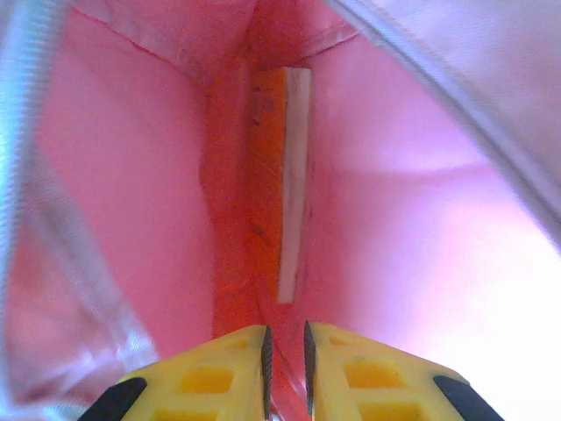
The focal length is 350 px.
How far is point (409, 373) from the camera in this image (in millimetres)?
63

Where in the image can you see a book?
(282, 175)

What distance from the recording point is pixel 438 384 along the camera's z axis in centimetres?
5.9

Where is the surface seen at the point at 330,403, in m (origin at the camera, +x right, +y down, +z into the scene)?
(0.008, 0.030, 0.056)

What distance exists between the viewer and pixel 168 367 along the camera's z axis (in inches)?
2.65

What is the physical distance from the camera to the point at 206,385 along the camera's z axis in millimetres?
70

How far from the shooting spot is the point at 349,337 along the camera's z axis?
0.259ft

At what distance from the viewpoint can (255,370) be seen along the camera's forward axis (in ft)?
0.216

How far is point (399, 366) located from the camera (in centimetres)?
6.6

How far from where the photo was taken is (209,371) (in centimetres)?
7.0
